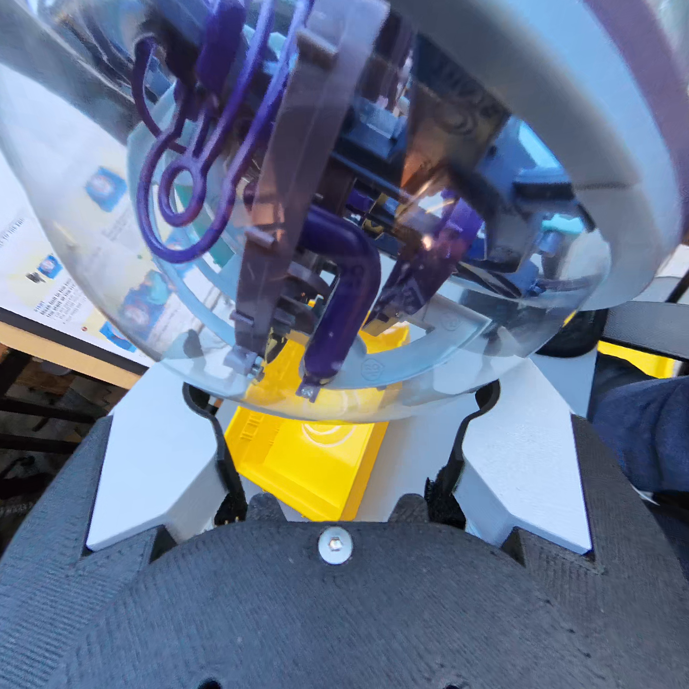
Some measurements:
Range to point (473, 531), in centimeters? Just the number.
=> 6.8
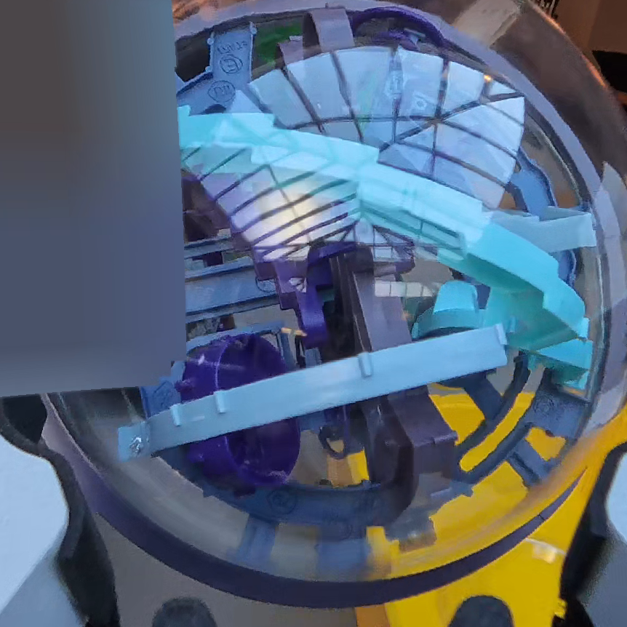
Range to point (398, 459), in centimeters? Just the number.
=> 11.1
